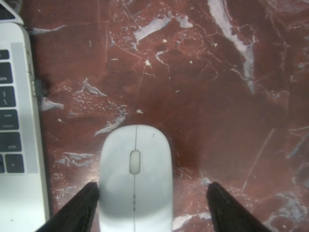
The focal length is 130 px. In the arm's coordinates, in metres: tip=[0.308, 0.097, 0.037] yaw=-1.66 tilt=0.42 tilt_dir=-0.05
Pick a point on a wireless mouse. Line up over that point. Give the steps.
Wireless mouse: at (136, 170)
Spot straight below the gripper: (152, 188)
Offset right in the image ≈ -0.012 m
Offset up in the image ≈ 0.013 m
Image right, in the arm's axes = (cos(yaw), sin(yaw)) = (cos(-1.66), sin(-1.66)) = (-0.089, -0.996)
Image up, in the arm's axes = (-sin(yaw), cos(yaw)) = (0.996, -0.089)
Move = offset right * image right + offset up * image up = -0.012 * (-0.089, -0.996) + 0.013 * (0.996, -0.089) = (0.014, 0.011) m
Goal = tip + move = (0.308, 0.097) + (0.014, 0.011) = (0.322, 0.108) m
Distance to move = sqrt(0.014^2 + 0.011^2) = 0.018 m
Already lined up (within 0.02 m)? 0.018 < 0.02, so yes
